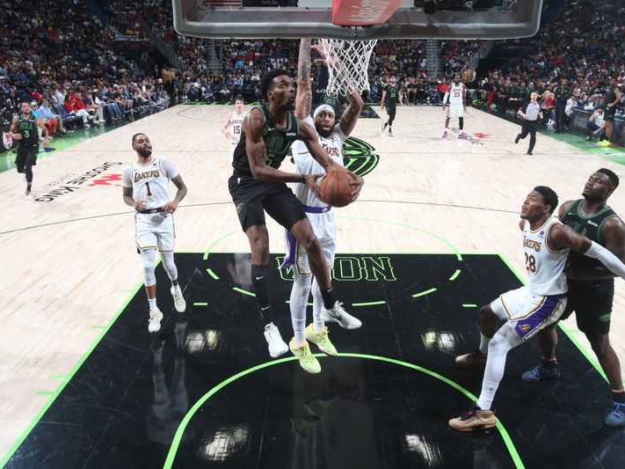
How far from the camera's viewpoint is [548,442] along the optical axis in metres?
3.60

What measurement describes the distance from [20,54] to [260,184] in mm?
21155

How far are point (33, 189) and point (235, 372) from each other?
7.36 m

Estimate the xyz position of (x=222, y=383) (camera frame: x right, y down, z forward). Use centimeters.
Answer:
(-69, 115, 423)

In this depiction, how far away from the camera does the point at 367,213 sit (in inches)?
339

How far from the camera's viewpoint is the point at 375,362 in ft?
14.8

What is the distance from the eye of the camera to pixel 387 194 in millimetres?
9666

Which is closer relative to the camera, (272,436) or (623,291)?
(272,436)

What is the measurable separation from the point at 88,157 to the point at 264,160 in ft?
34.2

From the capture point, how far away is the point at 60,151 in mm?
13637

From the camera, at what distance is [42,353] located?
4.67m

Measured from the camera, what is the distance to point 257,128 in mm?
3696

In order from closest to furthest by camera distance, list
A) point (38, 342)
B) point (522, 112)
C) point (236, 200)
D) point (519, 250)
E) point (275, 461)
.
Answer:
point (275, 461), point (236, 200), point (38, 342), point (519, 250), point (522, 112)

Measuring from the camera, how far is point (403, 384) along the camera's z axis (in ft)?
13.8

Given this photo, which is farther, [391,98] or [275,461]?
[391,98]

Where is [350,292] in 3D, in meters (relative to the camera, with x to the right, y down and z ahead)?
(0.40, 0.61, 5.73)

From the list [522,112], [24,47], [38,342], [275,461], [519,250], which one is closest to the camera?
[275,461]

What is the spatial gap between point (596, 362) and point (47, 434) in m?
4.21

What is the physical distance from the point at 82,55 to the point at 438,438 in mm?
25484

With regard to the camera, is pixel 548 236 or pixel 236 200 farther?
pixel 236 200

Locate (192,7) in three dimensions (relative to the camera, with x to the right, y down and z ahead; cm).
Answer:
(-89, -169, 409)

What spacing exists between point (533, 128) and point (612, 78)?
9295 mm

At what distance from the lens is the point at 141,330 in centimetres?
499
